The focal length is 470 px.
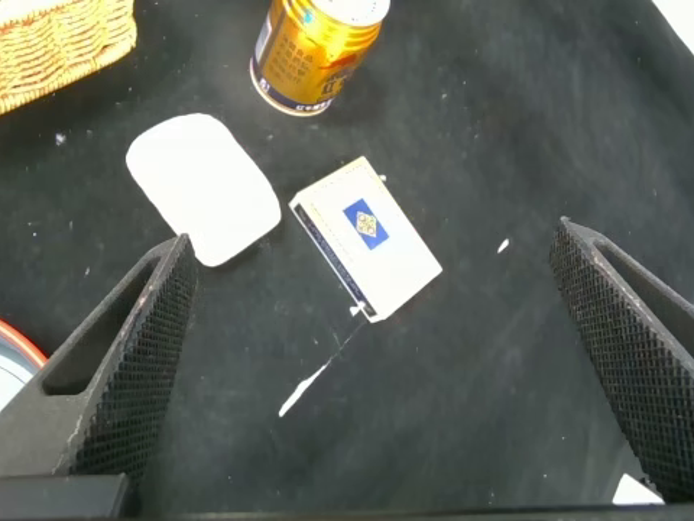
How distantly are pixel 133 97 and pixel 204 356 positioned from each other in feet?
0.53

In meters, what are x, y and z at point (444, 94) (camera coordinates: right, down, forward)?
(0.083, -0.141, 0.397)

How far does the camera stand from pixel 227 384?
0.25 m

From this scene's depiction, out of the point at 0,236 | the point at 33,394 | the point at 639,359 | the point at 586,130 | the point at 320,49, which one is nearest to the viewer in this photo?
the point at 33,394

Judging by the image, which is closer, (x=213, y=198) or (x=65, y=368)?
(x=65, y=368)

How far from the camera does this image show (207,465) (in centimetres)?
23.7

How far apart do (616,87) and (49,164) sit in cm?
55.4

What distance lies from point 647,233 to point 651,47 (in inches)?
10.82

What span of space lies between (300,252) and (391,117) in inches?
5.54

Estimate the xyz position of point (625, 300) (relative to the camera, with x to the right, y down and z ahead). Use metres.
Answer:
(0.055, 0.008, 0.093)

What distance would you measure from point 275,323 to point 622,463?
30.0 cm

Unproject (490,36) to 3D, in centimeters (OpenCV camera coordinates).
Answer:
(13.8, -21.4, 44.9)

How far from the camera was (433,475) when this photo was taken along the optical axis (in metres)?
0.29

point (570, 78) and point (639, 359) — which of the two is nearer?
point (639, 359)

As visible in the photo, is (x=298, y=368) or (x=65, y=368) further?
(x=298, y=368)

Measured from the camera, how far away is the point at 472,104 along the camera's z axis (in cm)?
40.9

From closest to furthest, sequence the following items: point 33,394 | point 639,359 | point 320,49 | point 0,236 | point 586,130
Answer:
1. point 33,394
2. point 639,359
3. point 0,236
4. point 320,49
5. point 586,130

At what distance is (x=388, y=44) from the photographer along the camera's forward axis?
1.265ft

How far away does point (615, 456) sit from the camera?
366 millimetres

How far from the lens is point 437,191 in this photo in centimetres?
36.3

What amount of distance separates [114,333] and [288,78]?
25.0 cm

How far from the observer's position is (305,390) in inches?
10.68

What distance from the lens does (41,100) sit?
10.06 inches
